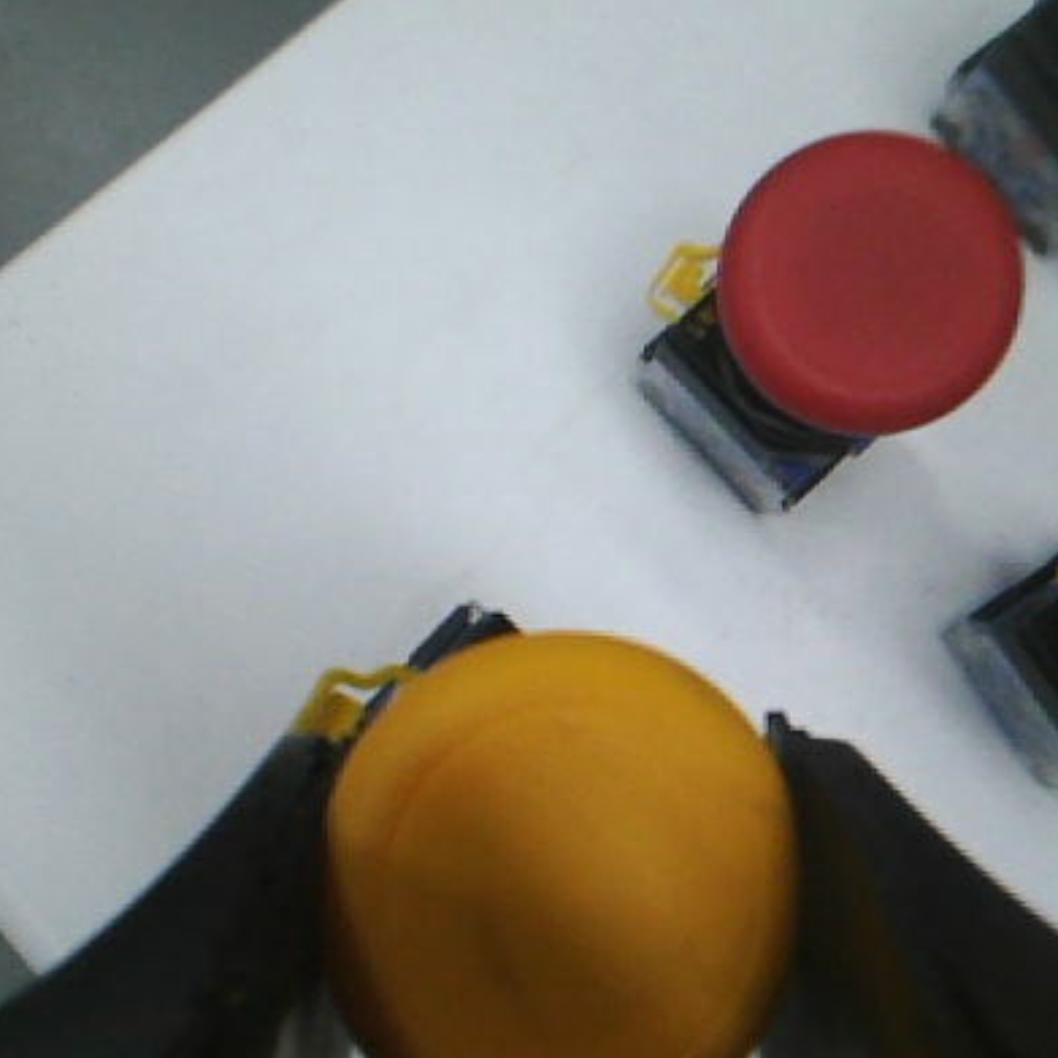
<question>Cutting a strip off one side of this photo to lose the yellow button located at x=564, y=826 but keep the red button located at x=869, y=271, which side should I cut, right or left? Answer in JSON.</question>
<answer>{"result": "left"}</answer>
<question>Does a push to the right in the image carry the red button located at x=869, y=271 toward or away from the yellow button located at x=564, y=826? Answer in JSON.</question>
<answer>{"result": "away from"}</answer>
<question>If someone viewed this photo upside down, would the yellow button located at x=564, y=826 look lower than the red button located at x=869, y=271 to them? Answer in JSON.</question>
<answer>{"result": "no"}</answer>
